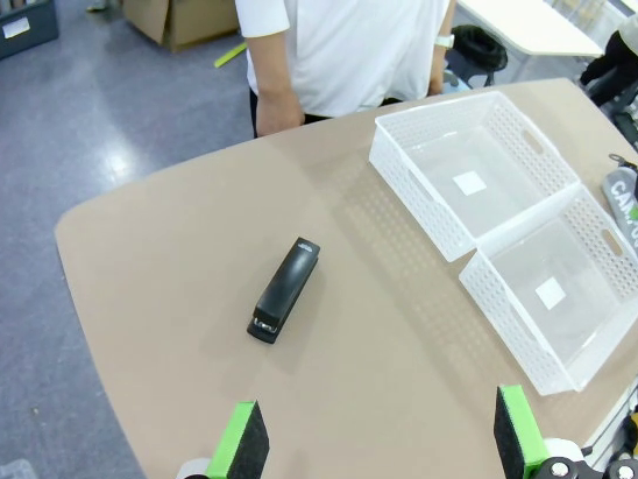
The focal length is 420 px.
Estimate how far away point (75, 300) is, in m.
0.409
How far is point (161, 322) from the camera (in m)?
0.425
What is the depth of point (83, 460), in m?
1.036
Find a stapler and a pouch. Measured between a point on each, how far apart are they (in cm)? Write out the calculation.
Stapler: pixel (285, 290), depth ≈ 42.0 cm
Pouch: pixel (629, 206), depth ≈ 66.2 cm
Difference in the image plane ≈ 62.6 cm
Depth difference = 66.2 - 42.0 = 24.2 cm
Total distance = sqrt(difference in the image plane^2 + depth difference^2) = sqrt(62.6^2 + 24.2^2) = 67.1 cm
